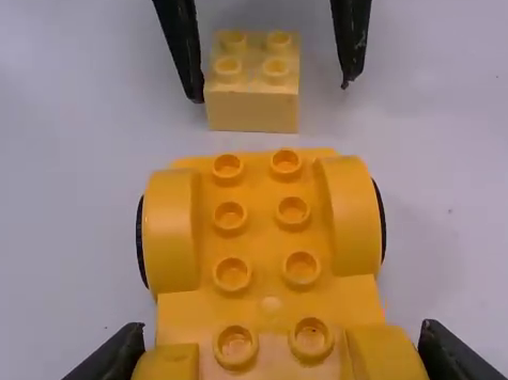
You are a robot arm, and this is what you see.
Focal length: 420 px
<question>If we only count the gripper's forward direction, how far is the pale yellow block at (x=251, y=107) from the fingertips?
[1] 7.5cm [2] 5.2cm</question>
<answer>1</answer>
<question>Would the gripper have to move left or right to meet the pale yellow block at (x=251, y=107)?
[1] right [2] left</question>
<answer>2</answer>
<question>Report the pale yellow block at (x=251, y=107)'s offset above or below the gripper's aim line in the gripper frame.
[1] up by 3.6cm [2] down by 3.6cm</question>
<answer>1</answer>
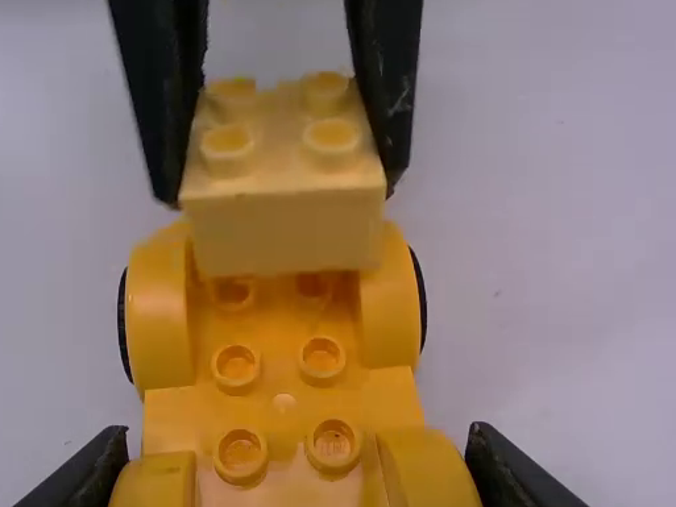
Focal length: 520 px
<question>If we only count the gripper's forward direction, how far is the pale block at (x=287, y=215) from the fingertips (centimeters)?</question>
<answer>0.9cm.</answer>
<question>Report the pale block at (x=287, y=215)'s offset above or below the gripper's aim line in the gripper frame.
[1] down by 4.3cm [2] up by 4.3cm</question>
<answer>2</answer>
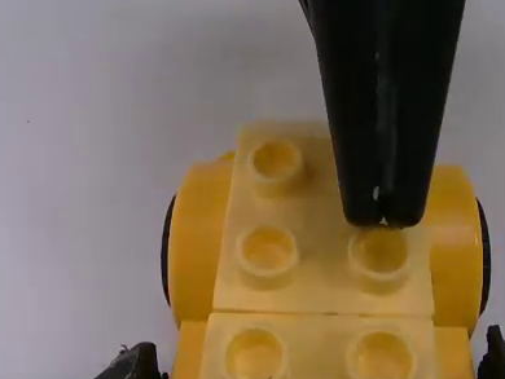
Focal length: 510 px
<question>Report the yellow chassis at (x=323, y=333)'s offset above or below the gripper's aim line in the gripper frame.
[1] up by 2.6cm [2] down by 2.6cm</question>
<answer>1</answer>
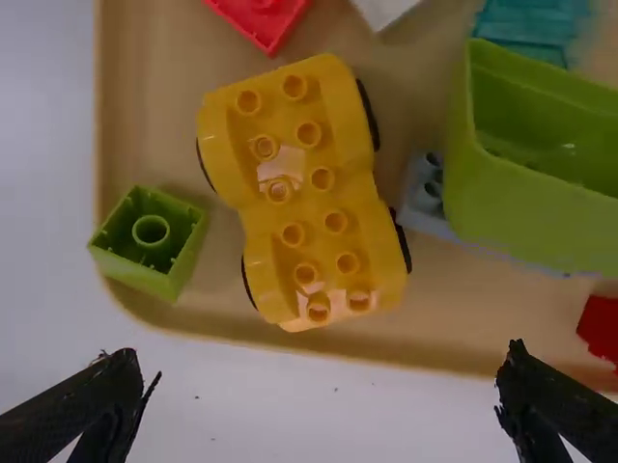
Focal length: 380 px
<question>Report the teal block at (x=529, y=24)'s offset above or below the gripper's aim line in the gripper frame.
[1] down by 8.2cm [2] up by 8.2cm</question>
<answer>2</answer>
